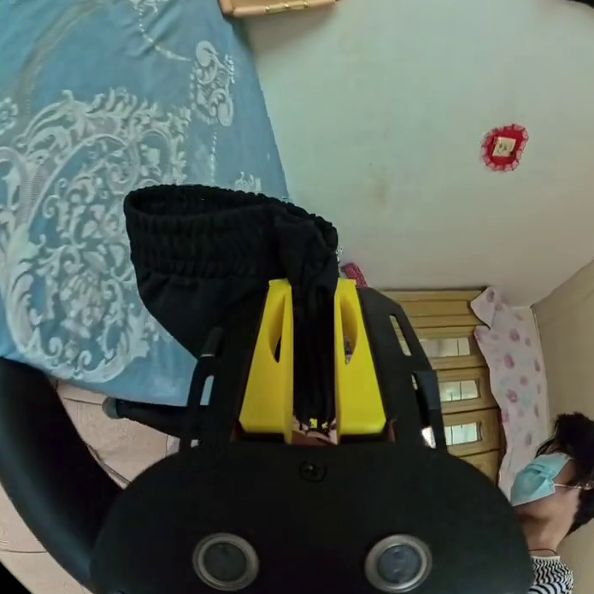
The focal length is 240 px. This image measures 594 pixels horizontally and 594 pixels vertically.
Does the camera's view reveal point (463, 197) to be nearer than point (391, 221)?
Yes

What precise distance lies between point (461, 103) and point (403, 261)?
1.27 m

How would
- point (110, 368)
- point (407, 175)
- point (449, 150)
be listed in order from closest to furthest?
1. point (110, 368)
2. point (449, 150)
3. point (407, 175)

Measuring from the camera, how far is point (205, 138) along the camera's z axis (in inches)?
19.98

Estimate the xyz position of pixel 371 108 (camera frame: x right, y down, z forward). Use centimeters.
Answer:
(30.3, -79.3, 78.8)

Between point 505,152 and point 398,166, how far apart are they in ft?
1.91

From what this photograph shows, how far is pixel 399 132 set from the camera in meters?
0.87

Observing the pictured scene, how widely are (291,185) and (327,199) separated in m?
0.23

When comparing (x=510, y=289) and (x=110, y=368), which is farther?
(x=510, y=289)

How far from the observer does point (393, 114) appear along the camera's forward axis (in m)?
0.79

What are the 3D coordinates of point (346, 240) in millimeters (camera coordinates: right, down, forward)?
(351, -400, 1650)

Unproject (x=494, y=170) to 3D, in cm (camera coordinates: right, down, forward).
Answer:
(102.1, -65.3, 87.4)

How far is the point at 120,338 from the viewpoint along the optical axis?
312 millimetres

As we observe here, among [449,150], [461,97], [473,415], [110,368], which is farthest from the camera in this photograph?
[473,415]

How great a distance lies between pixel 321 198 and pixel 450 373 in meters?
1.93

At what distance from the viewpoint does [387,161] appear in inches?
40.33

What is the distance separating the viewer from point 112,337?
0.30 metres

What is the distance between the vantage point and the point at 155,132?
34.8 cm

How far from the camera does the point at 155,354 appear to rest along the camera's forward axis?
1.278 feet

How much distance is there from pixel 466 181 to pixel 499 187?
22.4cm

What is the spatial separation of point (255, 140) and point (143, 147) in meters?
0.57

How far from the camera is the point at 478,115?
2.180 ft

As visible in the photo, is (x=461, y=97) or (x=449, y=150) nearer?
(x=461, y=97)
